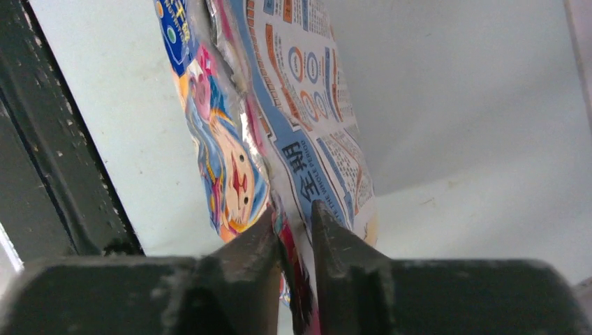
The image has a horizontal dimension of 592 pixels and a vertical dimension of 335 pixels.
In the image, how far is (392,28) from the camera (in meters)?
0.41

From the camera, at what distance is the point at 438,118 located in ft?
1.44

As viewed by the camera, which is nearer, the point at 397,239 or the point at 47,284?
the point at 47,284

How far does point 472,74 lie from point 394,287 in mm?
501

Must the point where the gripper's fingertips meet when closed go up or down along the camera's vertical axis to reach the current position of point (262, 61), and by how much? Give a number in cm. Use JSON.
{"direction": "up", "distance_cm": 7.7}

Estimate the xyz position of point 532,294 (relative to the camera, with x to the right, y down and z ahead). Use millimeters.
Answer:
(25, 13, 31)

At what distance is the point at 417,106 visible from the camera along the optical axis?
43.1cm

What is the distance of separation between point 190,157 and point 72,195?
0.474ft

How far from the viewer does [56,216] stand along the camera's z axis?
0.35m

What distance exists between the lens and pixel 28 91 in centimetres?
33.9

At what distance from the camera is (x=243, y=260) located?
77 mm

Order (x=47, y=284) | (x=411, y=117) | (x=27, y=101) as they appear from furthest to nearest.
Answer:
(x=411, y=117), (x=27, y=101), (x=47, y=284)

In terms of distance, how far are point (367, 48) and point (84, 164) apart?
38.9 cm

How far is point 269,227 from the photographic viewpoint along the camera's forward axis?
108mm

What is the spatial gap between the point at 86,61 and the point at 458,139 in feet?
1.66

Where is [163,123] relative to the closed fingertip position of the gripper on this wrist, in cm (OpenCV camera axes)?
(-16.6, -7.3, 22.2)

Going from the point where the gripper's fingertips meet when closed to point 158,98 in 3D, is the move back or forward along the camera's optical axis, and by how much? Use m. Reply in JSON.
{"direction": "forward", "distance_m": 0.218}

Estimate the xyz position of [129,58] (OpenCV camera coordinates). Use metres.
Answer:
(-0.203, -0.131, 0.358)

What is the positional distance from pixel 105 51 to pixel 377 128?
1.168ft

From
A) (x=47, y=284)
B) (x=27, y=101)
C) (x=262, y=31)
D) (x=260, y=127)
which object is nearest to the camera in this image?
(x=47, y=284)

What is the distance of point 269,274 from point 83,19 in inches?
15.89

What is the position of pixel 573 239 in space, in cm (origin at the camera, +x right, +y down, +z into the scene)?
(46.7, 12.2, 50.6)

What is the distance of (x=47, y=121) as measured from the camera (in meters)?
0.34

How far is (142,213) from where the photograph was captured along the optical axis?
0.38 m

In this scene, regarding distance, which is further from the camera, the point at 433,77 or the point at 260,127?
the point at 433,77

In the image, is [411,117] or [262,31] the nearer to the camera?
[262,31]

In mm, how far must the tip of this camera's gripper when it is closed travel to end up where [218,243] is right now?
280
